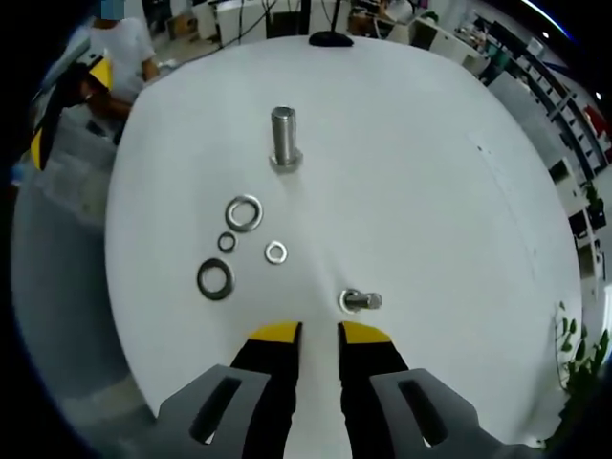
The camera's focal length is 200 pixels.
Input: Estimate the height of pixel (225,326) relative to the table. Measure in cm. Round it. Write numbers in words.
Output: zero centimetres
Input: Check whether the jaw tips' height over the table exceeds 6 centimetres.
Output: no
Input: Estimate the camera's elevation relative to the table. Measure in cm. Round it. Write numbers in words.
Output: sixteen centimetres
